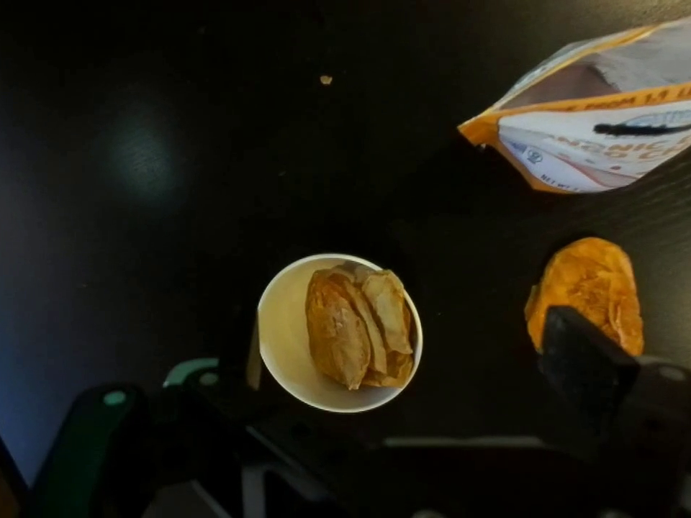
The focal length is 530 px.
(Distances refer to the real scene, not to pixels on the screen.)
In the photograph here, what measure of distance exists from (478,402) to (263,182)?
0.240 m

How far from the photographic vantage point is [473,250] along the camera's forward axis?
38.9cm

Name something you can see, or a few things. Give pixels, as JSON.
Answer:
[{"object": "bag", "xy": [603, 144]}]

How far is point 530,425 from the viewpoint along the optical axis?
0.418 meters

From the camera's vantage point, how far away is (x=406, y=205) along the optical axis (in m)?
0.390

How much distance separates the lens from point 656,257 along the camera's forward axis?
368 millimetres

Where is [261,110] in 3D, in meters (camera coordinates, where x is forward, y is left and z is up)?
(0.391, 0.063, 0.111)

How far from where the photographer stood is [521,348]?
15.85 inches

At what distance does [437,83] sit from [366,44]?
0.056 m

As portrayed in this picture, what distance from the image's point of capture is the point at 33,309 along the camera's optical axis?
0.486 m

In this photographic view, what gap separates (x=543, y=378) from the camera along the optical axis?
40.6 cm

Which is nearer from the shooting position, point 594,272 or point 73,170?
point 594,272

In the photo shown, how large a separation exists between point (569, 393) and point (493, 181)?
245mm

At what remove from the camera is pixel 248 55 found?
38.3cm

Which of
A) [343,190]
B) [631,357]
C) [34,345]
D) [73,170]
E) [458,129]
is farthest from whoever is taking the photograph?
[34,345]

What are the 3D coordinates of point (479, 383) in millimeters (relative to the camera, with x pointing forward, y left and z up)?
(416, -103, -96)

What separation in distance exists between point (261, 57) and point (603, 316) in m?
0.303

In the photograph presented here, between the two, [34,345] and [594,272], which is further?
[34,345]
